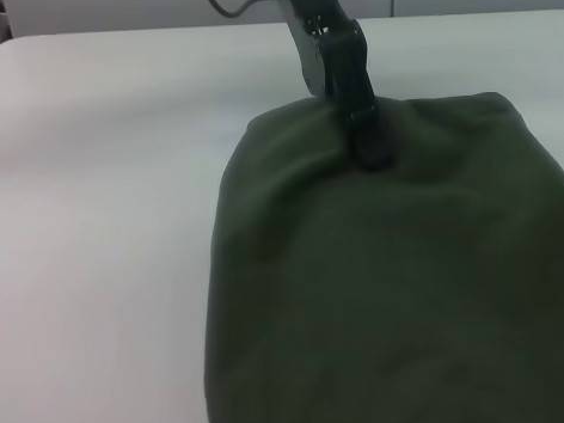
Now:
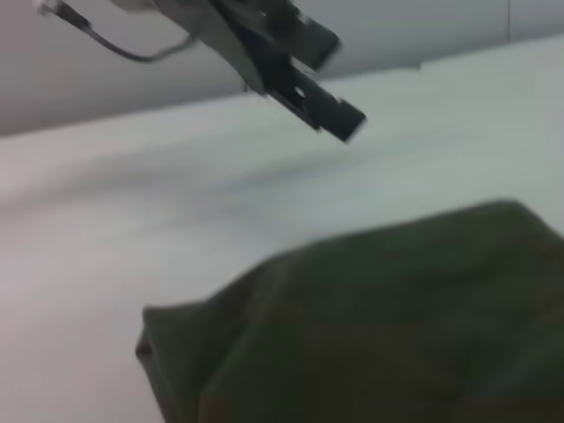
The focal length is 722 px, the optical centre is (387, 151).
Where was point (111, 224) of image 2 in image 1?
[211, 164]
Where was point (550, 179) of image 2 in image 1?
out of view
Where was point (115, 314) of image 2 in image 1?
[182, 289]
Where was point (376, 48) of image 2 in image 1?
out of view
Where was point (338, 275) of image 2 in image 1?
[427, 304]
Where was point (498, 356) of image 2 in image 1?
out of view
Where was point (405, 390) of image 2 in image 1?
out of view
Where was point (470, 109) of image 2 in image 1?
out of view
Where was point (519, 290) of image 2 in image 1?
out of view
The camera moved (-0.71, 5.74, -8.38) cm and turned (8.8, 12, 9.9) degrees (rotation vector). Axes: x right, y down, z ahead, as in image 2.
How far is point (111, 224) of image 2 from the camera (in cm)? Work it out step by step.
Match in image 1: (211, 164)
Lens distortion: small
Corrected for the turn = (211, 164) rotated by (-8.8, -12, -9.9) degrees = (51, 329)
Disparity in y = 329 − 224 = 105 px
Pixels from centre = 329 − 151 = 178 px
Depth = (focal length × move down − pixels from centre × move ahead) ÷ disparity = (722 × 5.74 − 178 × (-8.38)) ÷ 105 = (4144.28 − (-1491.64)) ÷ 105 = 5635.92 ÷ 105 = 53.7 cm
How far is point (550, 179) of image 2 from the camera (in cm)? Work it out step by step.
Match in image 1: out of view, so can't triangulate
Depth ≈ 54.9 cm
